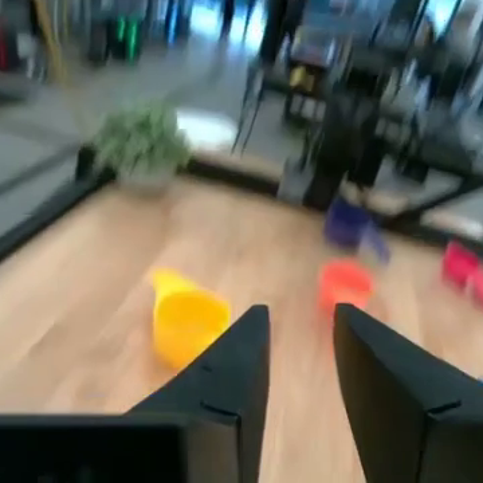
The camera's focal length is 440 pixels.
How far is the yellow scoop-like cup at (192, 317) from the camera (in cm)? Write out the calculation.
Actual size: about 8.1 cm
Opposite edges: (154, 320), (229, 316)
Size in pixels = sqrt((229 - 154)^2 + (320 - 316)^2) = 75 px
Distance = focal length * actual size / size in pixels = 440 * 8.1 / 75 = 47.5 cm
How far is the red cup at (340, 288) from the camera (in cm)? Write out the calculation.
Actual size: about 7.3 cm
Opposite edges: (319, 288), (372, 288)
Size in pixels = 372 - 319 = 53 px
Distance = focal length * actual size / size in pixels = 440 * 7.3 / 53 = 60.6 cm
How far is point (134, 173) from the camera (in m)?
0.703
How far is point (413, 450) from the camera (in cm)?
6.3
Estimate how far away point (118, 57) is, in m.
4.660
